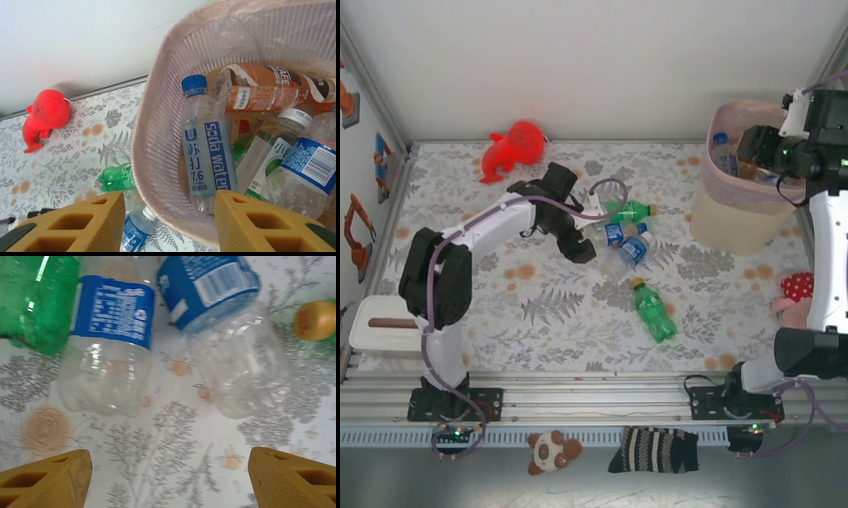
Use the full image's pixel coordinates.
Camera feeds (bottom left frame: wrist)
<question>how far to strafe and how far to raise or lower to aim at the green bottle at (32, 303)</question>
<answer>The offset is 8.9cm left and 6.1cm up.</answer>
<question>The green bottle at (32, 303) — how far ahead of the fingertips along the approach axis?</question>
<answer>About 7.1cm, forward only.</answer>
